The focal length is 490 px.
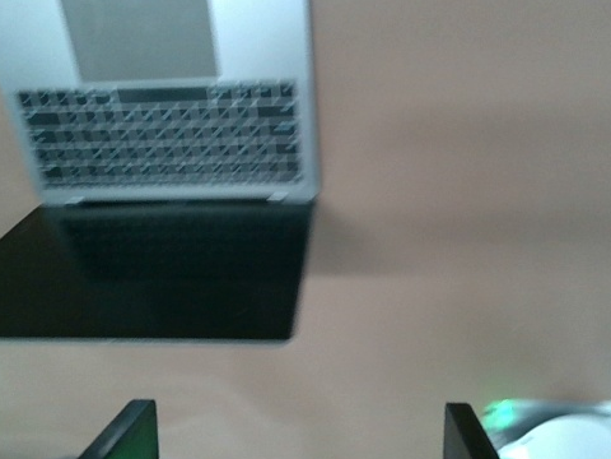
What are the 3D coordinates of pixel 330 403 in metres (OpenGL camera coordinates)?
(0.033, -0.227, -0.641)

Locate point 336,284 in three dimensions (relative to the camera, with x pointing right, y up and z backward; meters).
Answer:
(0.036, -0.063, -0.561)

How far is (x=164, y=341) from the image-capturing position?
1.145 ft

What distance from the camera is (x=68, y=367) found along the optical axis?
25.90 inches

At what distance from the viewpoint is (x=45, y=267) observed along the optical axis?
44.2cm

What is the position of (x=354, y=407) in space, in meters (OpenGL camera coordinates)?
(0.065, -0.233, -0.640)

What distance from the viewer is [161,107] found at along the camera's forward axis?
48.2 cm

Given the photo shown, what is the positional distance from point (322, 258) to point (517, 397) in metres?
0.314

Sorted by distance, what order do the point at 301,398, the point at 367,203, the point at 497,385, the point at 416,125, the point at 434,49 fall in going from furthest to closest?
the point at 301,398
the point at 497,385
the point at 367,203
the point at 416,125
the point at 434,49

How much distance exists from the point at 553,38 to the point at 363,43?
169 mm

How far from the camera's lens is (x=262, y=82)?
1.513 feet

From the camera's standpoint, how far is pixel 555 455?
1.901 feet

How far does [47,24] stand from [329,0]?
25.7 cm

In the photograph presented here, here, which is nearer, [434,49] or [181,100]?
[434,49]

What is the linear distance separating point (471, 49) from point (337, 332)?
34.3 cm

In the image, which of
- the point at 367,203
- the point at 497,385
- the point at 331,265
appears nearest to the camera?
the point at 367,203

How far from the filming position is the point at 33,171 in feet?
1.739

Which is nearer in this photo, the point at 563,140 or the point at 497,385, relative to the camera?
the point at 563,140

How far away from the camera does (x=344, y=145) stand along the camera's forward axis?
48.8cm

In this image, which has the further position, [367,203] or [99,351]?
[99,351]

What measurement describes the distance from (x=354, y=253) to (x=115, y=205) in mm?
261

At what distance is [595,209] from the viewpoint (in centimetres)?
48.8

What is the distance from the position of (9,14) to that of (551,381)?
70.3 centimetres
